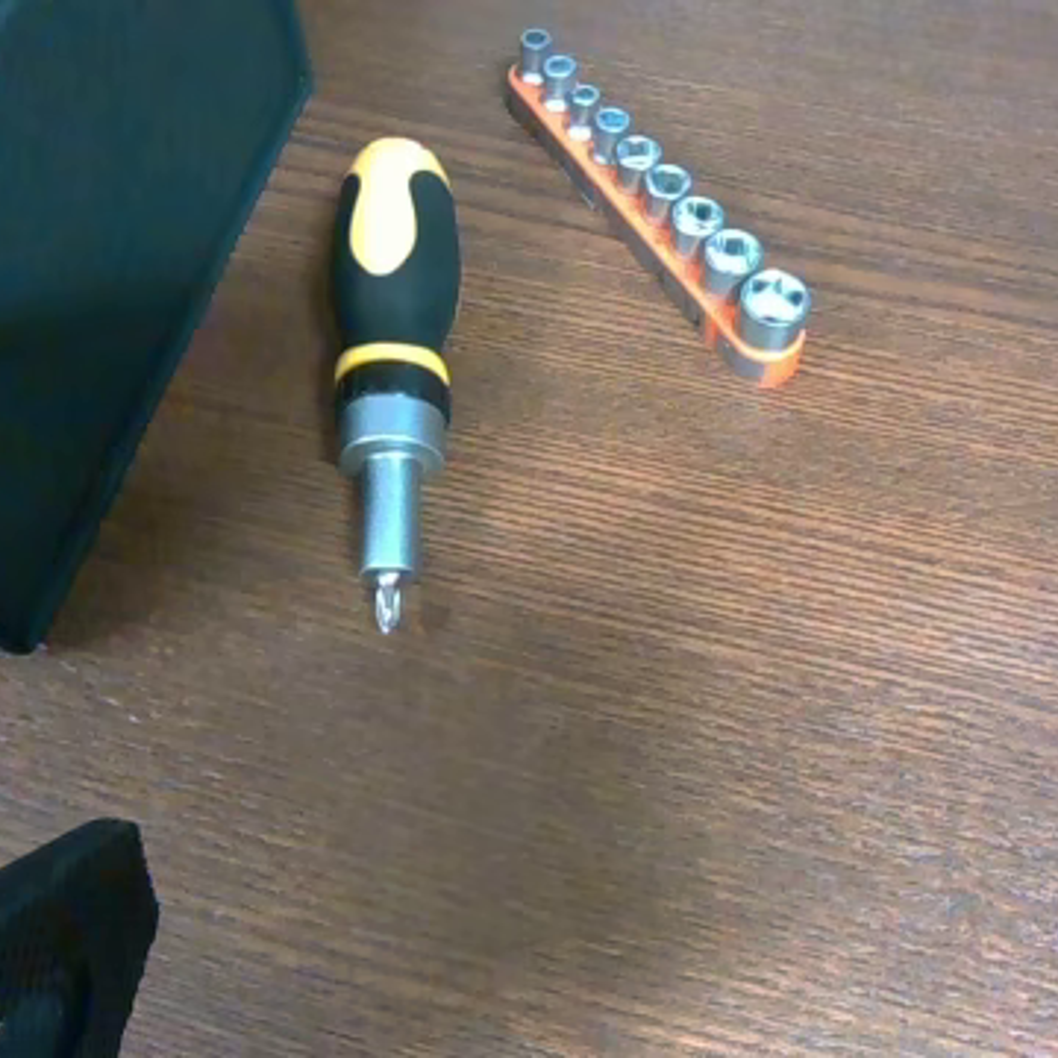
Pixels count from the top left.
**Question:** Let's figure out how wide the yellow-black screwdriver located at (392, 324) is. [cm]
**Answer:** Somewhere near 2.4 cm.

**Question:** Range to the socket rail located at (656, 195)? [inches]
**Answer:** The depth is 9.3 in.

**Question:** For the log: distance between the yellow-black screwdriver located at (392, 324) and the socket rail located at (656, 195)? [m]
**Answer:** ~0.078 m

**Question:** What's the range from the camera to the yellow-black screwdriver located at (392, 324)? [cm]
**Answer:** The yellow-black screwdriver located at (392, 324) sits about 20.1 cm away.

